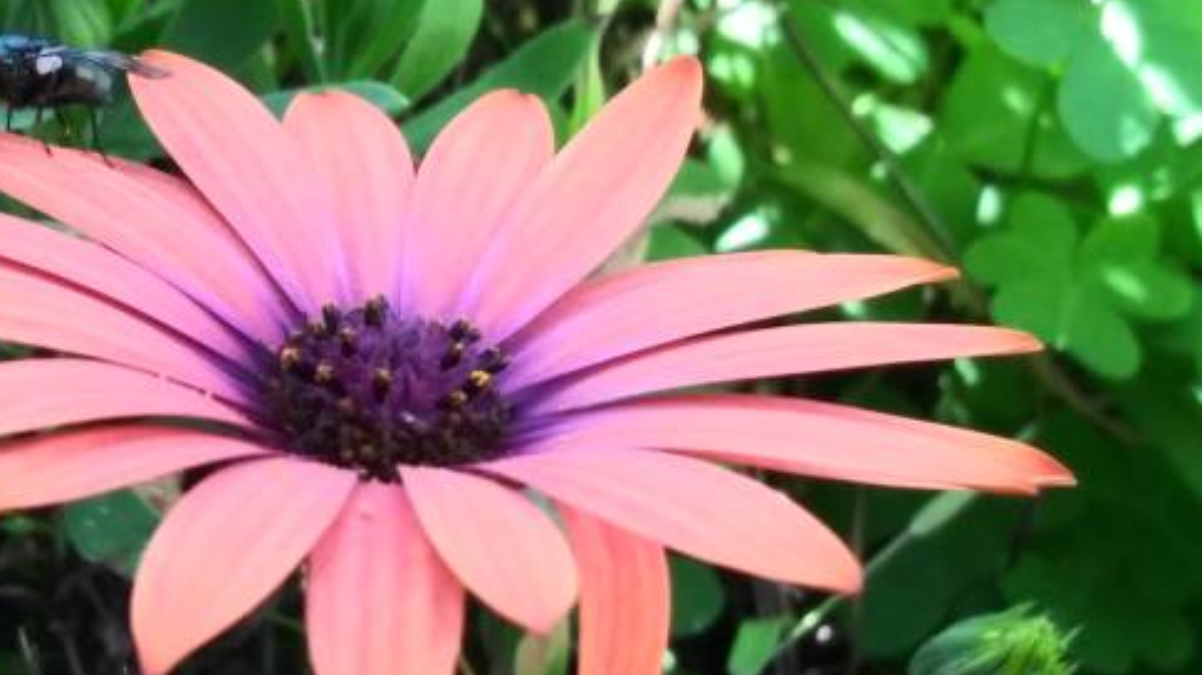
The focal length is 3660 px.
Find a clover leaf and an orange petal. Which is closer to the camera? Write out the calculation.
Clover leaf: at (1079, 280), depth ~ 23.6 cm
Orange petal: at (819, 441), depth ~ 16.3 cm
Comparison: 16.3 < 23.6
Closer to the camera: orange petal
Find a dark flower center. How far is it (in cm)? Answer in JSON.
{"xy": [387, 391], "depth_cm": 18.9}
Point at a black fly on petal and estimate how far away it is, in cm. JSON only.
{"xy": [33, 75], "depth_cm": 19.0}
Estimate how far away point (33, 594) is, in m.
0.214
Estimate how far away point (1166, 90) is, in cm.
23.0
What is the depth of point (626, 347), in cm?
18.4
